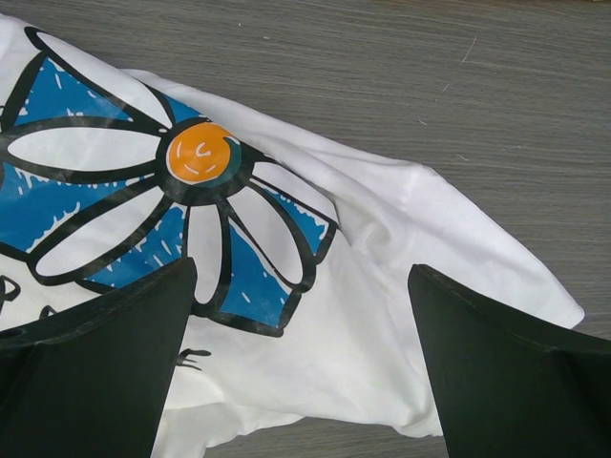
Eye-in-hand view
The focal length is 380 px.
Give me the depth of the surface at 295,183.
250 mm
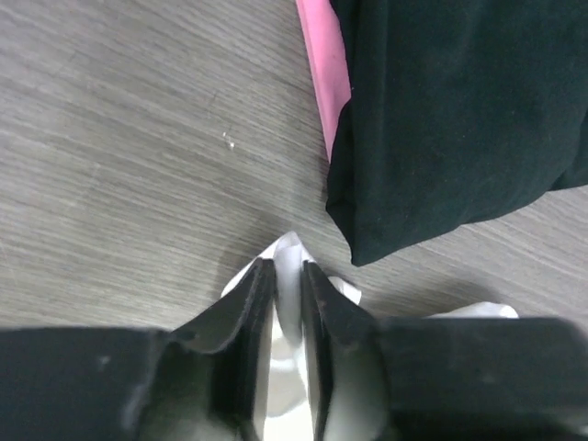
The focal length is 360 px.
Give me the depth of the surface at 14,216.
165 mm
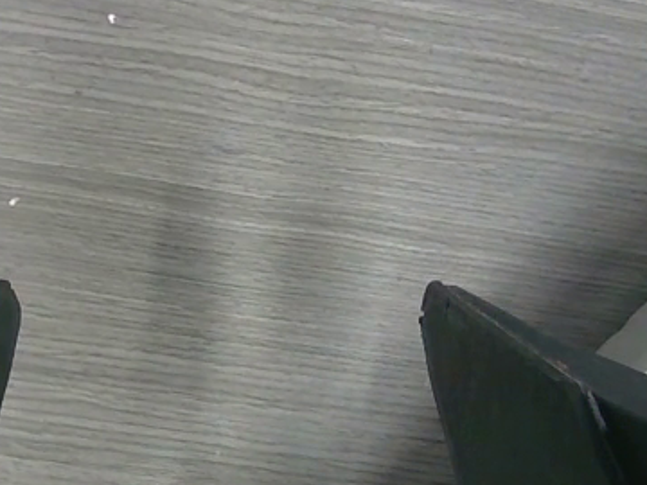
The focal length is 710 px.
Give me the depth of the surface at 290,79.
251 mm
